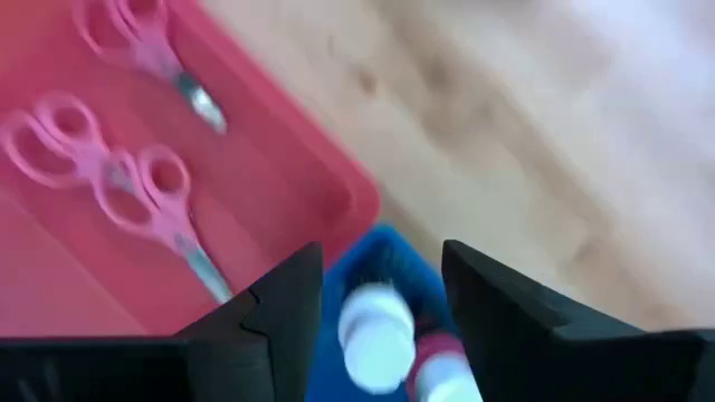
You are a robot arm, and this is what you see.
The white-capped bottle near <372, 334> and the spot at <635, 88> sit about 9.7 inches from each other.
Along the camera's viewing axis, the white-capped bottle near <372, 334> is 5.3 inches out.
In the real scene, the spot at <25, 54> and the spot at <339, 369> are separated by 11.5 inches, point to point.
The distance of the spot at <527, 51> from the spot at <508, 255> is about 5.4 inches.
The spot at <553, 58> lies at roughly 9.5 inches from the camera.
